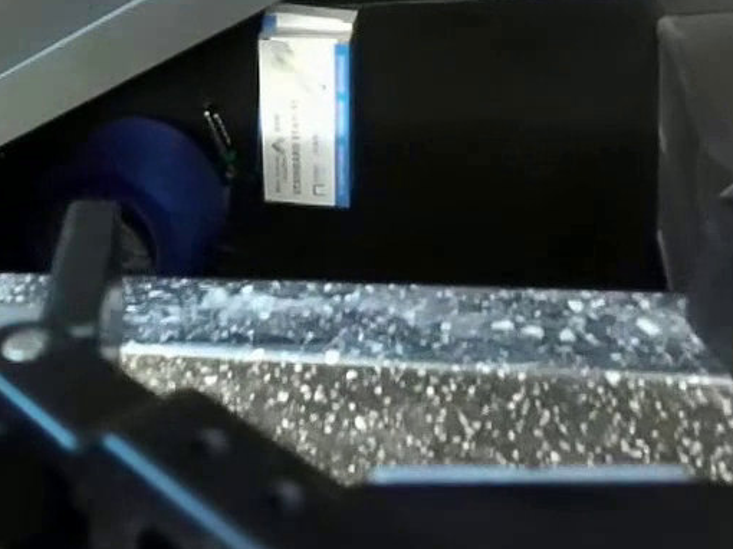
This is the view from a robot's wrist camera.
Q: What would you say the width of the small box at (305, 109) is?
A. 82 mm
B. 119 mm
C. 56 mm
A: C
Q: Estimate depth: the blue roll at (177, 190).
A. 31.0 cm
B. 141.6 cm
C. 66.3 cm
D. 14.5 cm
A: C
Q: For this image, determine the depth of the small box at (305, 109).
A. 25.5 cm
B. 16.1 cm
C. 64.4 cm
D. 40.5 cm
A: C
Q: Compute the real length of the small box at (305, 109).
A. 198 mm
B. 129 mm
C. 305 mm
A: B
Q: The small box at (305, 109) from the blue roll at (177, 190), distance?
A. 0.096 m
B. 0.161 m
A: A
